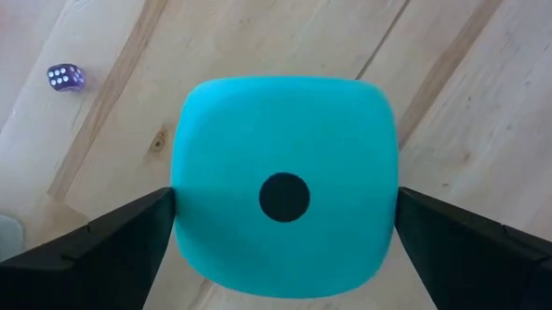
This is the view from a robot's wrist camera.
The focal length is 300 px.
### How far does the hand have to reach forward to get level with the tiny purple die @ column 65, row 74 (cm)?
7.8 centimetres in the pointing direction.

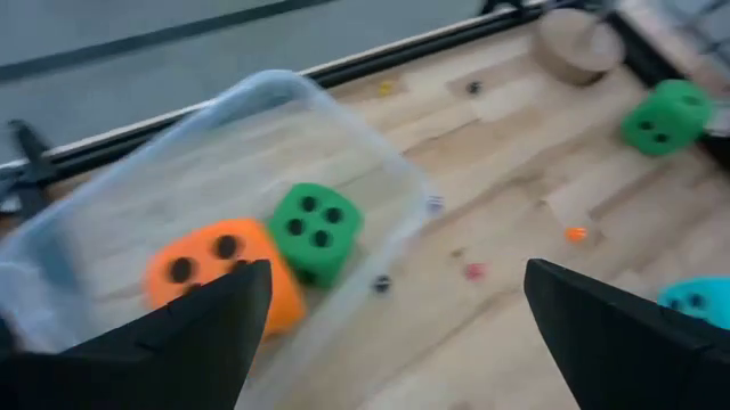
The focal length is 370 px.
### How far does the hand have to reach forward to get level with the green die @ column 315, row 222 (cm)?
21.3 centimetres in the pointing direction.

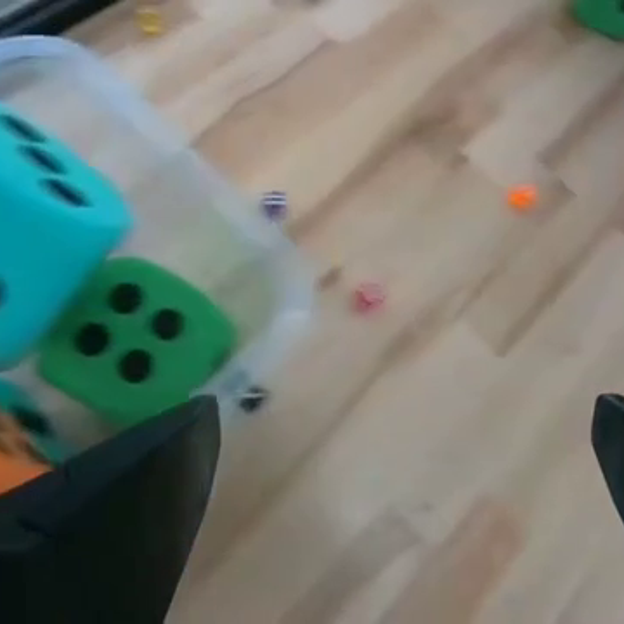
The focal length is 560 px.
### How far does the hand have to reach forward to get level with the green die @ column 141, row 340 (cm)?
15.9 centimetres in the pointing direction.

